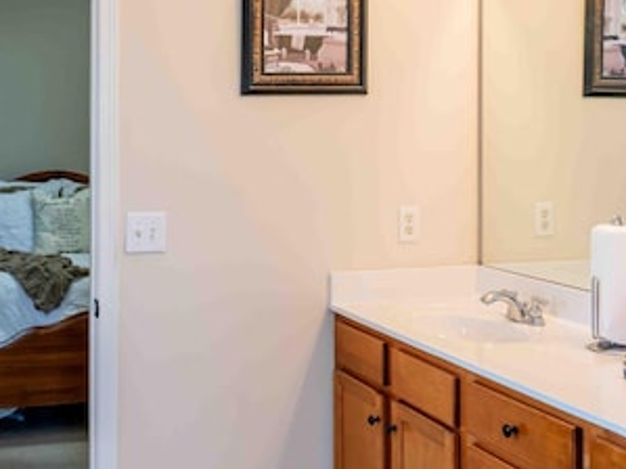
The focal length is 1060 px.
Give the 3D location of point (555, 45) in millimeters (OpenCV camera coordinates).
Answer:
(715, -556, 3112)

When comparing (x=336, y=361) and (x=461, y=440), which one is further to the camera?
(x=336, y=361)

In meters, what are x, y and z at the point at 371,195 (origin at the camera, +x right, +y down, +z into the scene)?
(0.19, -0.12, 3.33)

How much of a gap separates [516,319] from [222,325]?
2.87ft

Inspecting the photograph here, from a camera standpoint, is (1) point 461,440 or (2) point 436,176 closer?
(1) point 461,440

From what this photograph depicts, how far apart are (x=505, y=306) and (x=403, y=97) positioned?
0.73m

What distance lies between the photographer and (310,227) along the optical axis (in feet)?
10.7

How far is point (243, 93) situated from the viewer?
3177 millimetres

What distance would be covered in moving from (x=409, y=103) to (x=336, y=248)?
52cm

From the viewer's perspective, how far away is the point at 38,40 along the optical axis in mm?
7470

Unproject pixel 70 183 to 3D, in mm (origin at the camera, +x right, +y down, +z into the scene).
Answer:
(-1650, -346, 7259)

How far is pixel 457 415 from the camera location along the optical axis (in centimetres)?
250

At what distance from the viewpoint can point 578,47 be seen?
3.04 m

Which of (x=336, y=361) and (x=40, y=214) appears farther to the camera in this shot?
(x=40, y=214)

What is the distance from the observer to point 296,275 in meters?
3.26

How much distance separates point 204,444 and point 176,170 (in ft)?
2.73

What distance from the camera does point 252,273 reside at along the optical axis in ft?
10.5

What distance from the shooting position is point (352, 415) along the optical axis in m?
3.15

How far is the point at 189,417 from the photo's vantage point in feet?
10.4

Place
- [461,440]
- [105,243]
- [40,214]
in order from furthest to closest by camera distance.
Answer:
[40,214] > [105,243] > [461,440]

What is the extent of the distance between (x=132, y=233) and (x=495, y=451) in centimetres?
129

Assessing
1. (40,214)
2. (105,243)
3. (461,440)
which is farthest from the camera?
(40,214)

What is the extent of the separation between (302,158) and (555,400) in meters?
1.40
